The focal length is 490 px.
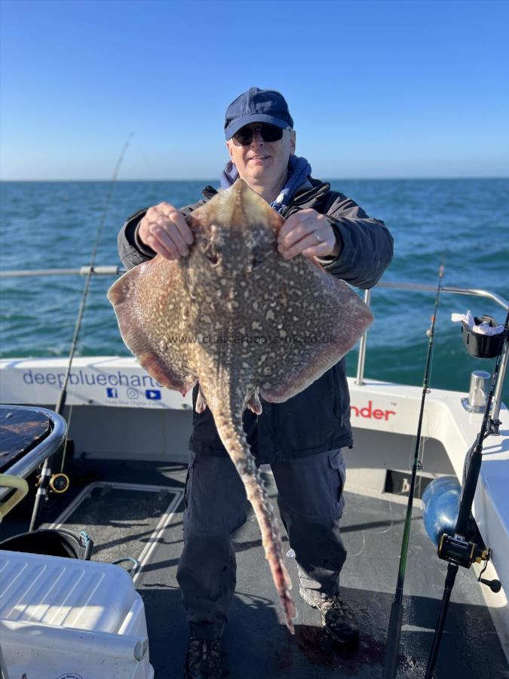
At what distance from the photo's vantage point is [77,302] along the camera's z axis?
15.9 meters

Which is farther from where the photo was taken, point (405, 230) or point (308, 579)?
point (405, 230)

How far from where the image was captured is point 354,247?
1975 mm

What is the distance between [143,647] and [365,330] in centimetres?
143

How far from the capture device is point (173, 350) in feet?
6.63

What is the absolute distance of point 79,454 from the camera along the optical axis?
200 inches

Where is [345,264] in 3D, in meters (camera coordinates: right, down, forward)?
(0.37, -0.30, 1.98)

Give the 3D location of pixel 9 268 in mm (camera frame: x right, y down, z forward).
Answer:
(-10205, -2967, 20453)

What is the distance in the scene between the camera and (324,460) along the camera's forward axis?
2580 millimetres

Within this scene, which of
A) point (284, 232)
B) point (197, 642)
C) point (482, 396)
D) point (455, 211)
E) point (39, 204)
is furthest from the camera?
point (39, 204)

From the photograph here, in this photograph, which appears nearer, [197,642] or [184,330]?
[184,330]

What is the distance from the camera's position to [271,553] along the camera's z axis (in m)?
1.60

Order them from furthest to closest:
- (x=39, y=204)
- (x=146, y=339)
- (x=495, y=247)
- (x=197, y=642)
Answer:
(x=39, y=204) > (x=495, y=247) > (x=197, y=642) > (x=146, y=339)

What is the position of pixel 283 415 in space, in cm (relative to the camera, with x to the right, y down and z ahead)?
(14, 37, 243)

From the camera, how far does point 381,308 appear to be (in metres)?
15.2

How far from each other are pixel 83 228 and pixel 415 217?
24.3 meters

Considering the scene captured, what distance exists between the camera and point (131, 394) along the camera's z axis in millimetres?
4641

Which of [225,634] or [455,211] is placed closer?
[225,634]

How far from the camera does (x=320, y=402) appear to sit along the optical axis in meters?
2.47

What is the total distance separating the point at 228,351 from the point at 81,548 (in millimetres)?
1768

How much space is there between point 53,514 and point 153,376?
9.47 feet

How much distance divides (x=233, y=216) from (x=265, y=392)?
0.72 m

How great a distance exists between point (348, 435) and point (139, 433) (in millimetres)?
3078
